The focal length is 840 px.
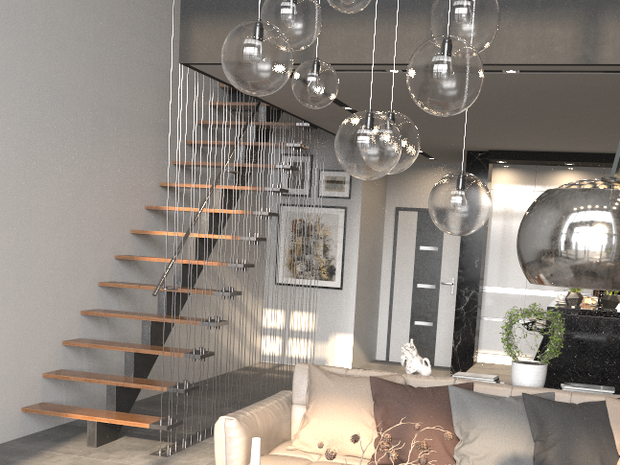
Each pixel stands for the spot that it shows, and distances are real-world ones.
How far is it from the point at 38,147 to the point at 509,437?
13.1 feet

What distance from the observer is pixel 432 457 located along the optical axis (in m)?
4.29

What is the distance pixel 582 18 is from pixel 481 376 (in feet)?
7.02

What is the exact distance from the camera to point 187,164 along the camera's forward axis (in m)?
8.12

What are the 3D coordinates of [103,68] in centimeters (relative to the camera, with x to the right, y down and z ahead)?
(-164, -128, 705)

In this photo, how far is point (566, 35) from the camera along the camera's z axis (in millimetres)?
4958

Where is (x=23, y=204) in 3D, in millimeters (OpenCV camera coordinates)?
(-2017, -180, 6136)

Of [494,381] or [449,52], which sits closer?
[449,52]

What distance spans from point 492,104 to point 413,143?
346 cm

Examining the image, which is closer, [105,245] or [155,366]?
[105,245]

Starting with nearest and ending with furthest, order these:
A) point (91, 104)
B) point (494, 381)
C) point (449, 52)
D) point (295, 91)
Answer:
1. point (449, 52)
2. point (295, 91)
3. point (494, 381)
4. point (91, 104)

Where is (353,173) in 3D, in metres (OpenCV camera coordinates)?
(0.15, -0.20, 3.00)

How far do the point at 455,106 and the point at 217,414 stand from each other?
5.16m

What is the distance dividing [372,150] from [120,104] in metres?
4.80

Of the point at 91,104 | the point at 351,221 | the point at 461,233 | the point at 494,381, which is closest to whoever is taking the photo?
the point at 461,233

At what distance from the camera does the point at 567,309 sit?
21.0ft

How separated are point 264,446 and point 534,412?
1.47 m

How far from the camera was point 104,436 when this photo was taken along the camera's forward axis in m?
6.01

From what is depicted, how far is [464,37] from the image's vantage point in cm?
286

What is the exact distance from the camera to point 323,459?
4.46 meters

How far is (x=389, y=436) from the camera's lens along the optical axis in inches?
122

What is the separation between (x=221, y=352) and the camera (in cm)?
935

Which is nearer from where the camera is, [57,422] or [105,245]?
[57,422]
